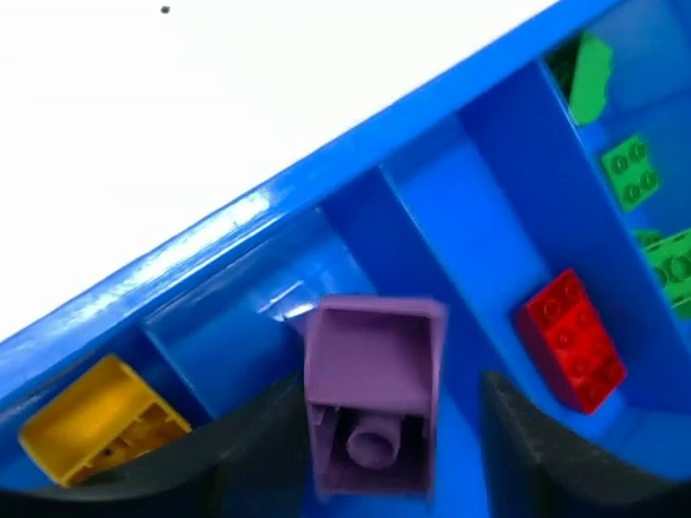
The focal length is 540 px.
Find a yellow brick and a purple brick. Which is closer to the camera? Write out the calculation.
Yellow brick: at (101, 419), depth ≈ 15.2 cm
Purple brick: at (371, 384), depth ≈ 13.1 cm
Depths: 13.1 < 15.2
Closer: purple brick
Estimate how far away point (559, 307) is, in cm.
24.8
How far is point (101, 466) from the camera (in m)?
0.147
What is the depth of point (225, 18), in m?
0.209
